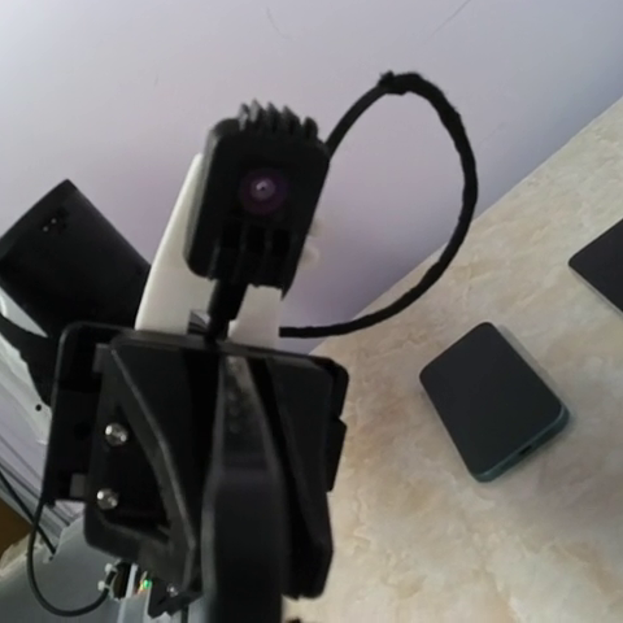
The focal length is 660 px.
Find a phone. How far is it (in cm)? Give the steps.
Position in the image: (496, 408)
Opposite edges: (450, 432), (531, 368)
Size in pixels = √((531 - 450)² + (432 - 368)²) = 103 px
Physical size ≈ 6.9 cm
Depth = focal length · physical size / size in pixels = 660 · 6.9 / 103 = 44.2 cm
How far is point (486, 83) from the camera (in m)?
0.682
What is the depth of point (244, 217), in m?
0.196
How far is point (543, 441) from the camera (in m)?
0.367
